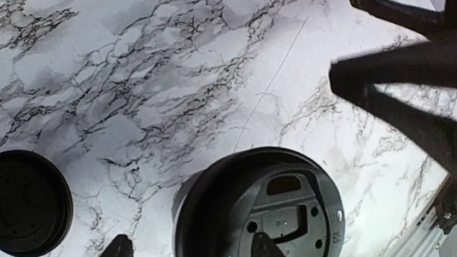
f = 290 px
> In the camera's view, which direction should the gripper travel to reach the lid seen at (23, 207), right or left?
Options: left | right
left
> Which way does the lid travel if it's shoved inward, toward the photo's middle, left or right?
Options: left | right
right
